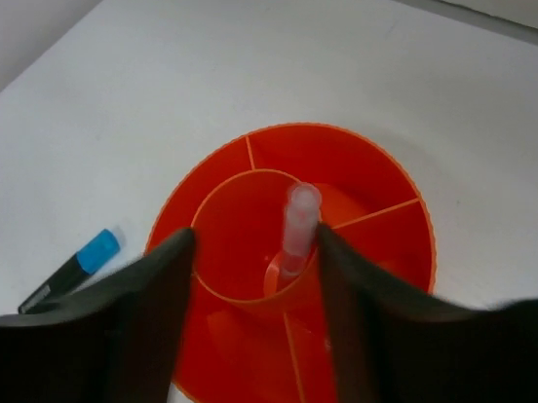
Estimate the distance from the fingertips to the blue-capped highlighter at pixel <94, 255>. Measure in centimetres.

23.6 centimetres

